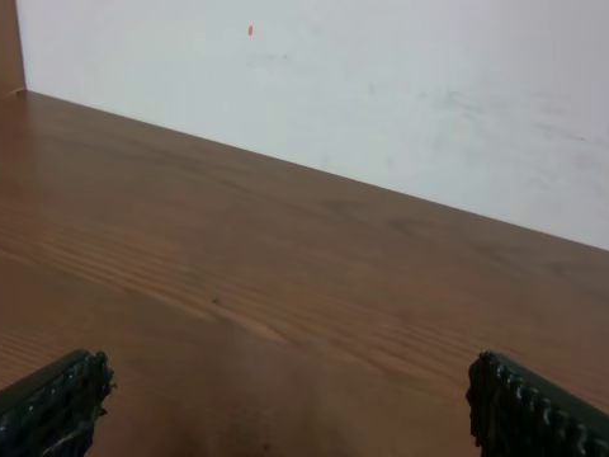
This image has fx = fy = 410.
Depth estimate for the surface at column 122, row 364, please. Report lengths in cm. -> 27.2 cm
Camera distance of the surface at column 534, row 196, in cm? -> 59.2 cm
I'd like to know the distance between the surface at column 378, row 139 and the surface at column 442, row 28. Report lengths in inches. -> 6.1 in
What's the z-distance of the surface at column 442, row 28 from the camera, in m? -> 0.510 m
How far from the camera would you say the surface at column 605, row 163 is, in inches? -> 21.9 in
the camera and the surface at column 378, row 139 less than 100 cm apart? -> yes
